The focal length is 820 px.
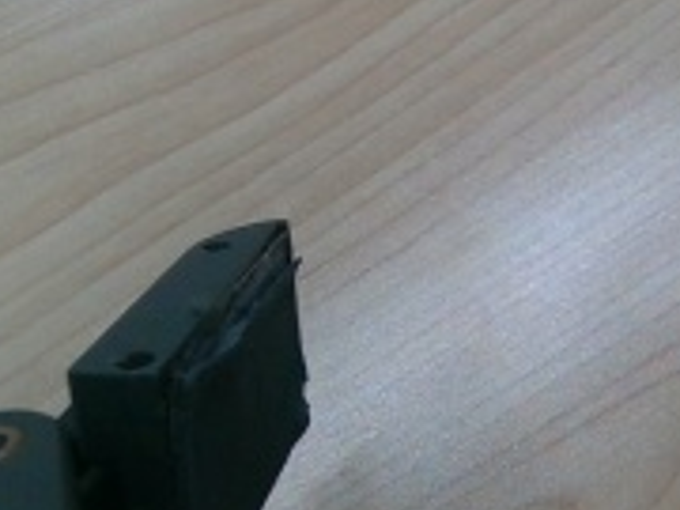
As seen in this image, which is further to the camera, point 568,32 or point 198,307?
point 568,32

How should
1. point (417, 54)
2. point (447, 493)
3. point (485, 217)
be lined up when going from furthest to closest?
1. point (417, 54)
2. point (485, 217)
3. point (447, 493)

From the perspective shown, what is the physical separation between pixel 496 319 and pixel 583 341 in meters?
0.017

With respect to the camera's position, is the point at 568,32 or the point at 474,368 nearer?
the point at 474,368

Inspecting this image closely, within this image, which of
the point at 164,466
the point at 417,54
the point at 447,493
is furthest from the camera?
the point at 417,54

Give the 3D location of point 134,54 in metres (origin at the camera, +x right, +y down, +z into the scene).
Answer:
(-0.042, -0.042, 0.186)

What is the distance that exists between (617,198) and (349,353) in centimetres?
6.3

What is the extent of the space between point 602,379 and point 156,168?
0.096m

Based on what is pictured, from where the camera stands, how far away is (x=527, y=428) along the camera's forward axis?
0.140 meters

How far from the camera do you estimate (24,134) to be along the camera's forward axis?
17.8 centimetres

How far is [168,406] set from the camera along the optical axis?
7.7 cm

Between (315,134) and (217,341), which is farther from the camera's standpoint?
(315,134)

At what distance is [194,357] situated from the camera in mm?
82

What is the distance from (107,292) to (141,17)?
66 millimetres

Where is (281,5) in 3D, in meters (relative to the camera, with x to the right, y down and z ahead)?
(-0.012, -0.055, 0.190)

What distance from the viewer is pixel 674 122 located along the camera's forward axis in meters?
0.168

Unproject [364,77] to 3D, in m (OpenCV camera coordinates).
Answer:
(0.006, -0.038, 0.179)

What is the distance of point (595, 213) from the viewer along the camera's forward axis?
0.160 metres

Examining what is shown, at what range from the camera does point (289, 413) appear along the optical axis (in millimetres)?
111

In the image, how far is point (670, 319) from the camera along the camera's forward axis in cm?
14.7

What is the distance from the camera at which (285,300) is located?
0.344 ft

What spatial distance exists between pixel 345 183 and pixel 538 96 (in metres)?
0.046
